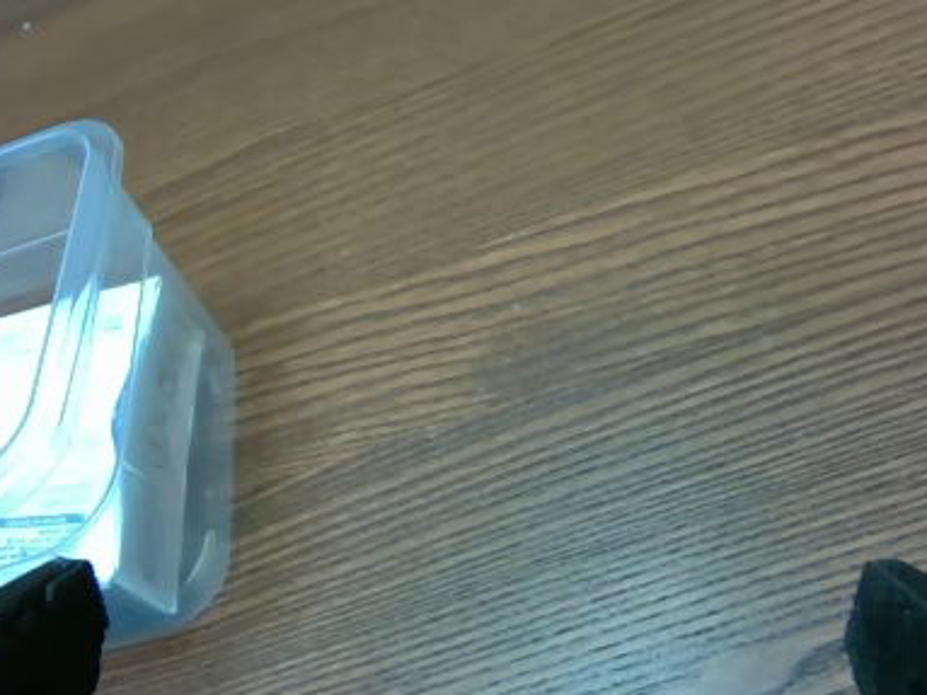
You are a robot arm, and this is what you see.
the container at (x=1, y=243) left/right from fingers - 15.8 cm to the left
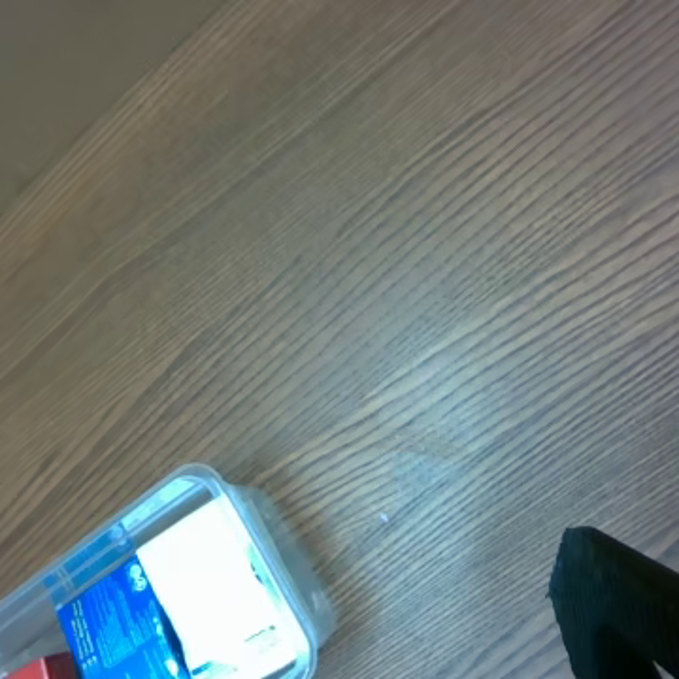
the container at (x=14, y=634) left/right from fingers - 18.2 cm to the left
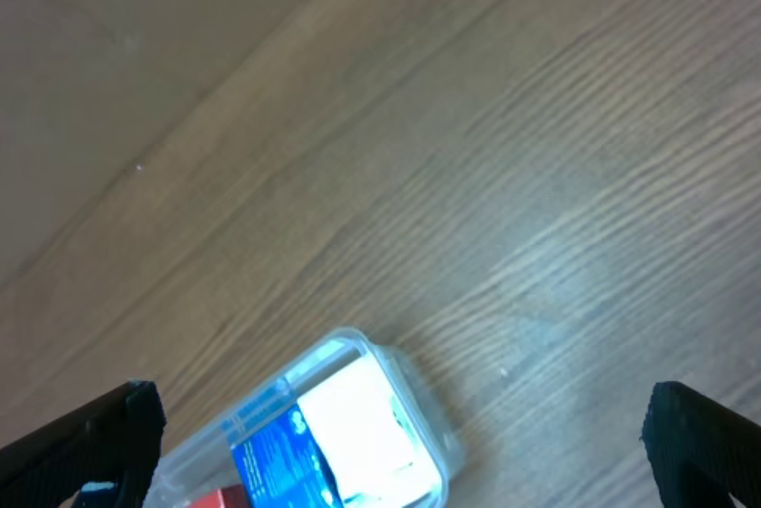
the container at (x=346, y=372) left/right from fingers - 4.1 cm to the left
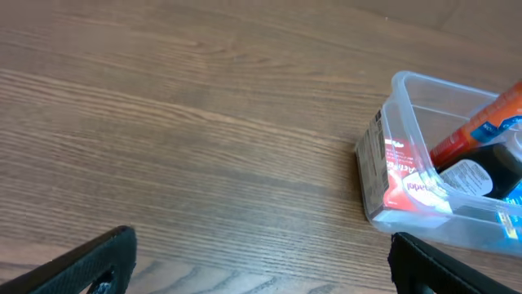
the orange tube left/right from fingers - 21.7 cm to the right
